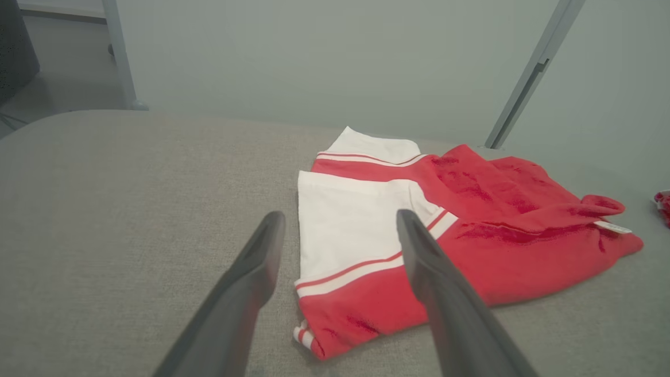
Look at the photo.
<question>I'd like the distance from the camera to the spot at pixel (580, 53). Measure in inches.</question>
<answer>27.4 inches</answer>
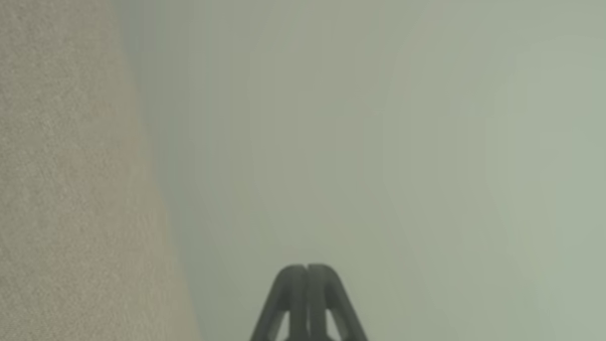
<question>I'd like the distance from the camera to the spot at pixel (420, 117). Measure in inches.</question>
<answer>29.2 inches</answer>
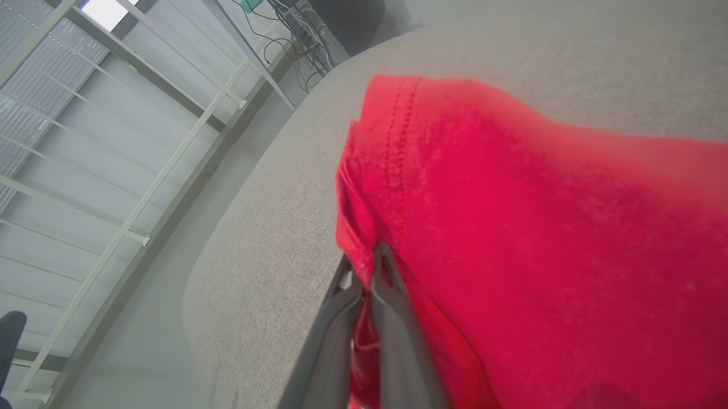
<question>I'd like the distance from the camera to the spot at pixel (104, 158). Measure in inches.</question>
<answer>59.0 inches</answer>
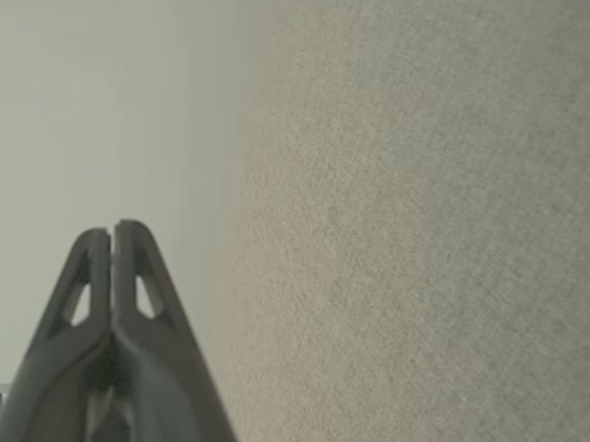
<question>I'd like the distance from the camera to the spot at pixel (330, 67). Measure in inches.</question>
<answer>11.2 inches</answer>
